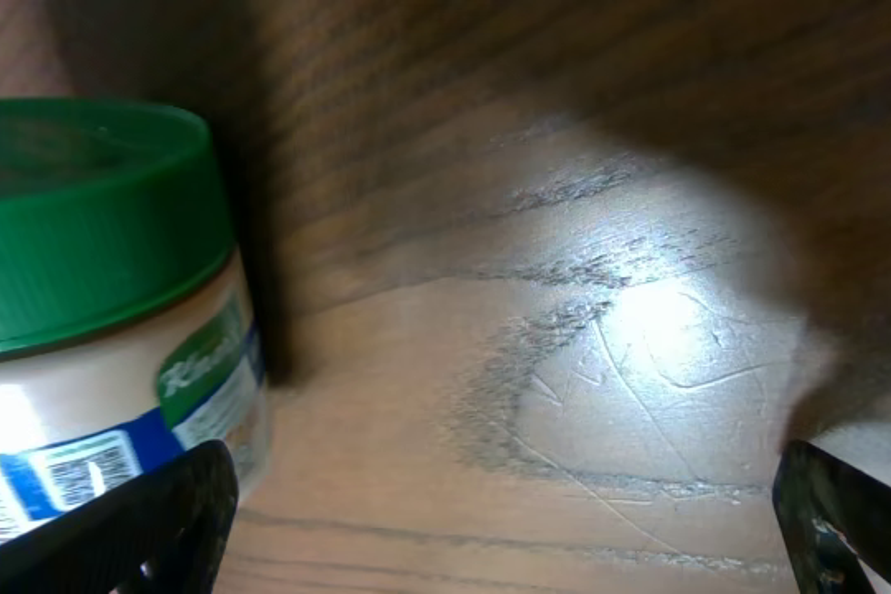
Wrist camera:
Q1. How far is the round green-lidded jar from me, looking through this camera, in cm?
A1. The camera's distance to the round green-lidded jar comes out to 8.7 cm.

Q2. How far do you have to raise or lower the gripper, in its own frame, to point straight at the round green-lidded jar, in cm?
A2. The tool-frame vertical offset from the gripper line to the round green-lidded jar comes out to 2.4 cm up.

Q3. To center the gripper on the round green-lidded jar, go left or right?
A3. To bring the tool in line with the round green-lidded jar, nudge it left.

